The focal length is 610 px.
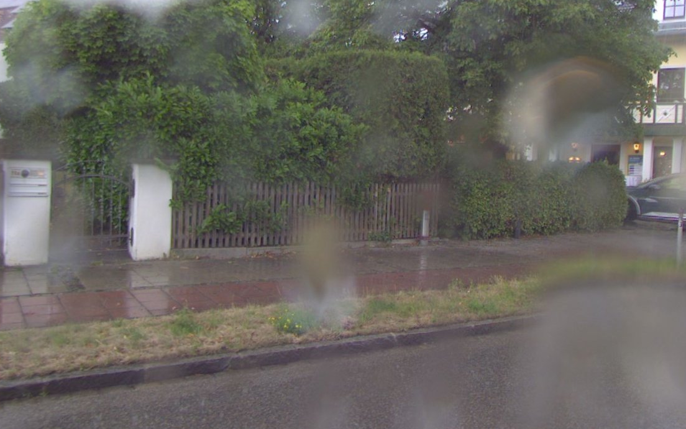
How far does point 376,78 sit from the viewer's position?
10244 mm

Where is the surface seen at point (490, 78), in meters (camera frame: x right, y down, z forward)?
(3.55, -3.14, 14.63)

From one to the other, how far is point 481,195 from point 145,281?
6.90 m

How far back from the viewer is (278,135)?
9398mm

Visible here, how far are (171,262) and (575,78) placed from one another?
877cm

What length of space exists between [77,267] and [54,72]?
258 centimetres

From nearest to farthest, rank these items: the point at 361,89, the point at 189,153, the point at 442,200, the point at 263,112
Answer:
the point at 189,153
the point at 263,112
the point at 361,89
the point at 442,200

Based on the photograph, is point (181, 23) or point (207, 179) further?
point (207, 179)

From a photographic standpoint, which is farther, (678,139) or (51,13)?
(678,139)

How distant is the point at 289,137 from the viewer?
9504 millimetres

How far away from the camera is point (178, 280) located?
8624 mm

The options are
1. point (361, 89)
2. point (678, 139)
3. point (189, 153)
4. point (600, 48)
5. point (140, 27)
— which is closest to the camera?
point (140, 27)

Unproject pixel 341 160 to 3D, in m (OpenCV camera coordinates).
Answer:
(-0.03, -0.88, 10.25)

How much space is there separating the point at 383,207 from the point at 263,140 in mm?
2826

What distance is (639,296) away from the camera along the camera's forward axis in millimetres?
8021

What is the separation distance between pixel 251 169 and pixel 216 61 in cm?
165

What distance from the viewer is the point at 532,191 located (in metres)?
13.4

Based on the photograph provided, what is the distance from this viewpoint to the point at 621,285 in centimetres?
823

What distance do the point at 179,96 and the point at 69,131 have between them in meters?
1.93

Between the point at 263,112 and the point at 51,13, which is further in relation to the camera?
the point at 263,112

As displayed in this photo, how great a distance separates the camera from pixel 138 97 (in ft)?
26.6

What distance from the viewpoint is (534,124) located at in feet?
42.9

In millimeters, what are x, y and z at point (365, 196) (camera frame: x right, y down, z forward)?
(383, -302, 10738)
